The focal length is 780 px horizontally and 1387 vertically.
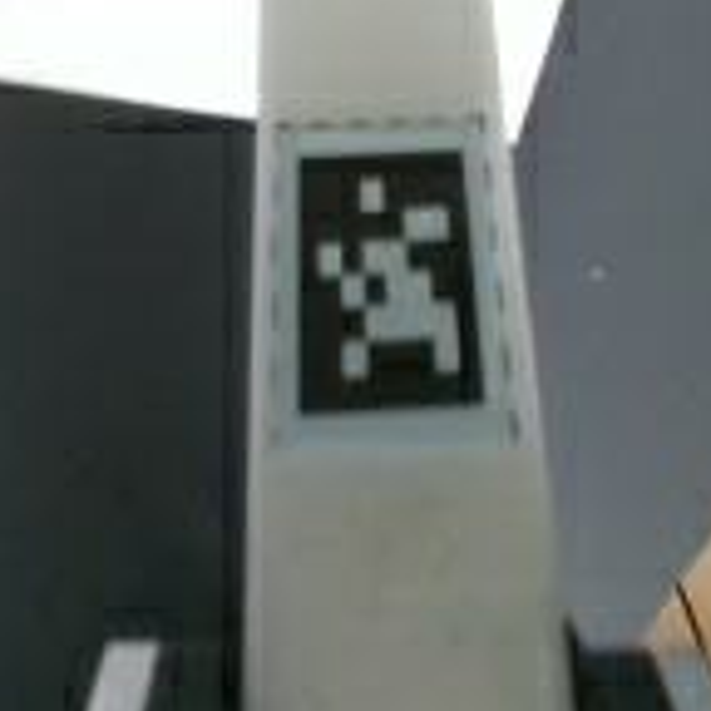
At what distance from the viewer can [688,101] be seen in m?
0.218

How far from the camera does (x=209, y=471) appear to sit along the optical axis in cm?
30.0

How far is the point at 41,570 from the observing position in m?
0.330

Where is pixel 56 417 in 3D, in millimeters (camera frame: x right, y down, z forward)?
(-105, 12, 275)

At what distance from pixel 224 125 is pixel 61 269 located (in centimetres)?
6.3

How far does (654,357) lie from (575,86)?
91 millimetres

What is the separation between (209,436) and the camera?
28.8 centimetres

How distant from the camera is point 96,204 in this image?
22.4 cm

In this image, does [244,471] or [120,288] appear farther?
[244,471]

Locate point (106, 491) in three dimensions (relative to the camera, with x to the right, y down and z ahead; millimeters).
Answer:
(-96, 29, 302)

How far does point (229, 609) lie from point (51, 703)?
0.351 ft

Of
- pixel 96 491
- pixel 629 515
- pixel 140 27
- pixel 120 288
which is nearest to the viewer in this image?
pixel 140 27

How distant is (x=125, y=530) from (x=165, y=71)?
0.601 feet

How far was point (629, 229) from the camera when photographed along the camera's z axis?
0.802 ft

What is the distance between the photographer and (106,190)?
221mm

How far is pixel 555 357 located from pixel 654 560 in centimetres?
11.7

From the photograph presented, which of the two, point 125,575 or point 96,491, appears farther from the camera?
point 125,575

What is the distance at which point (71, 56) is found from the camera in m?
0.157

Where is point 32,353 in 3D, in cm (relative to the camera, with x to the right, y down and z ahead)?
(-10.6, -0.1, 25.6)

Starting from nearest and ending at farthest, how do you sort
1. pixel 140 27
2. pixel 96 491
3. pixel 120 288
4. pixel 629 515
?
pixel 140 27 → pixel 120 288 → pixel 96 491 → pixel 629 515

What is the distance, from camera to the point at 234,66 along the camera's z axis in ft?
0.522

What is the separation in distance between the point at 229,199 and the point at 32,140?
0.054 m

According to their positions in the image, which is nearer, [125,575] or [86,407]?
[86,407]
